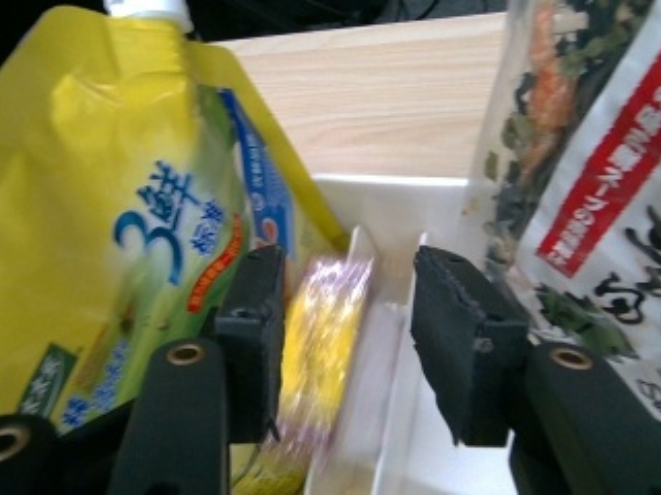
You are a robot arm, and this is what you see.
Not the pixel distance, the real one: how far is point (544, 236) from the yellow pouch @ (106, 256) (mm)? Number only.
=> 125
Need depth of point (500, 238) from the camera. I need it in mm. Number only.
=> 162
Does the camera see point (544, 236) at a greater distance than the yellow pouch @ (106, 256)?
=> yes
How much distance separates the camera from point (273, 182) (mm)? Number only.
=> 169
